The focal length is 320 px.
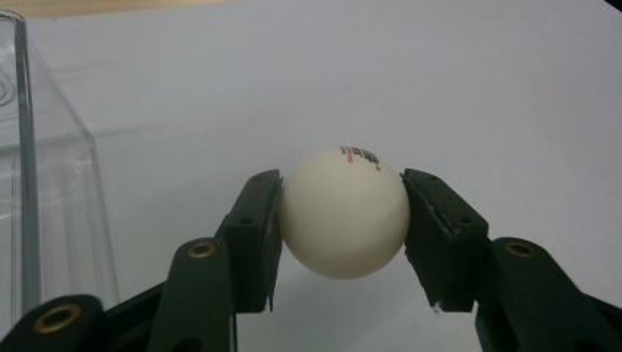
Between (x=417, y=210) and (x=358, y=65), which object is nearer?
(x=417, y=210)

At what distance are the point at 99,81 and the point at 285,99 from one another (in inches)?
4.81

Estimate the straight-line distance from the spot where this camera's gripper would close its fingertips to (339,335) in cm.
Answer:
7.9

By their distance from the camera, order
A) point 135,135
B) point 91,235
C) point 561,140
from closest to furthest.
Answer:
point 91,235 < point 135,135 < point 561,140

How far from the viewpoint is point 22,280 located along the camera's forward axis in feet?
0.46

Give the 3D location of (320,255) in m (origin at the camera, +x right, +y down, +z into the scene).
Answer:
(0.003, 0.020, 0.080)

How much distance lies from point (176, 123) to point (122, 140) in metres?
0.03

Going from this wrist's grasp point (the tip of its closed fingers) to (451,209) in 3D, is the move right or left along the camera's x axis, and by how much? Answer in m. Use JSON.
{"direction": "right", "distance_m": 0.019}

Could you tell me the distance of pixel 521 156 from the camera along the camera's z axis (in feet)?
0.77

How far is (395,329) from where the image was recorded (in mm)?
156

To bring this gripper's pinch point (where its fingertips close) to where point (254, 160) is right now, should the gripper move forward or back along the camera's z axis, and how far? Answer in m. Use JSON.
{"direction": "forward", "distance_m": 0.083}

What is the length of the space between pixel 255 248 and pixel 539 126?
0.28 meters

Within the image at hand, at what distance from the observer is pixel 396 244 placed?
0.08 metres

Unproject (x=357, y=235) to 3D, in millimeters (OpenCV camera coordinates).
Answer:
(11, 14, 74)

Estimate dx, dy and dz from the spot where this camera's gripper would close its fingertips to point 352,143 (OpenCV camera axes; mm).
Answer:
(18, -29, 102)

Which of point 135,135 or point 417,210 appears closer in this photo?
point 417,210

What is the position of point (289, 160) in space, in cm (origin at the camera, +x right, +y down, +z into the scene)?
(-1.2, -0.9, 20.0)

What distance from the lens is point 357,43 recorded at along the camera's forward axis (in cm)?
27.5

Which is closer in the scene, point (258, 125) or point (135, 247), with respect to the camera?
point (135, 247)

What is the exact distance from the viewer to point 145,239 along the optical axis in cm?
16.0

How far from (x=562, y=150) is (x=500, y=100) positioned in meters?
0.06

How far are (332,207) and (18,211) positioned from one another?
17.1 cm

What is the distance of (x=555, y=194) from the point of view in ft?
0.72

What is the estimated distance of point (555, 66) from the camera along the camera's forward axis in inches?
12.20

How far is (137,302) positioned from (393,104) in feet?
0.72

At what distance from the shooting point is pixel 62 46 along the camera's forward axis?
21.6 cm

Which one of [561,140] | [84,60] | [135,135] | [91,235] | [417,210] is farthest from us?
[561,140]
